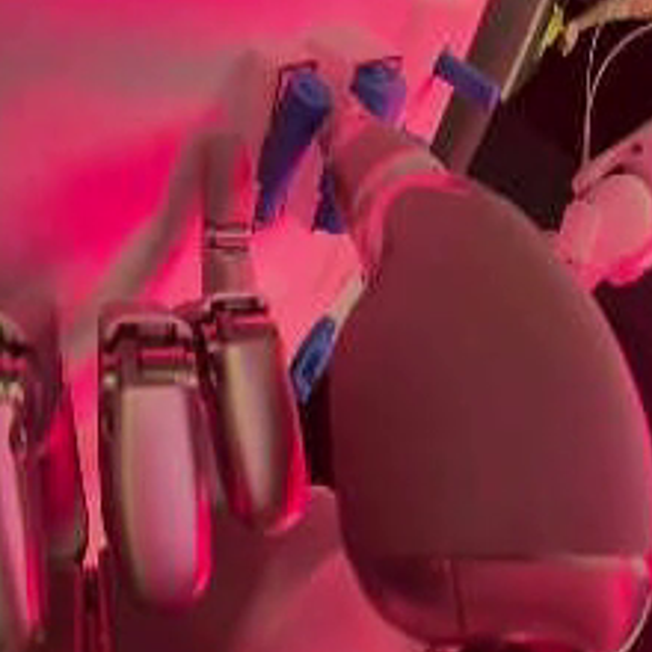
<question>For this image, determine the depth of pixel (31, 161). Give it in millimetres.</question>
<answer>70 millimetres</answer>
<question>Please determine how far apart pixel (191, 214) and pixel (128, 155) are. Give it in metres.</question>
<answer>0.036 metres</answer>
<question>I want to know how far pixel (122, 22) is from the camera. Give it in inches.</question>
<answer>2.8 inches</answer>
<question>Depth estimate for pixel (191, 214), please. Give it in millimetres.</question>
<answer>129 millimetres</answer>
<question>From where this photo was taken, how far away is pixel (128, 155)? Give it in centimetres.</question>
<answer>9.4 centimetres</answer>
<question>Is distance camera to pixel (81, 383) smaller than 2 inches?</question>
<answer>no</answer>
